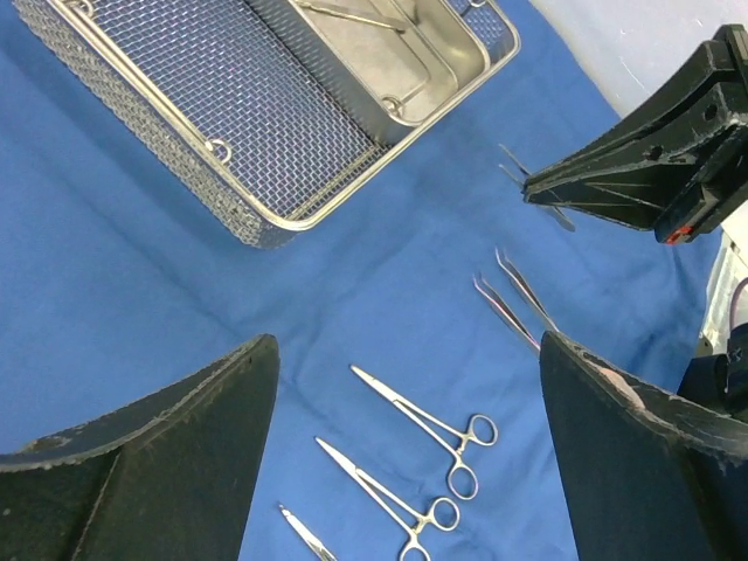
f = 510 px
Identify whether the blue cloth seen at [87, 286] is left or right of the gripper in the image. left
Identify whether the slim scissor-like instrument seen at [469, 437] is left or right of the gripper in the image. right
I want to know how far the blue cloth is from the camera. (in centimeters) 30.5
What is the remaining forward travel for the fingers to reach the slim scissor-like instrument seen at [469, 437] (centimeters)? 8.1
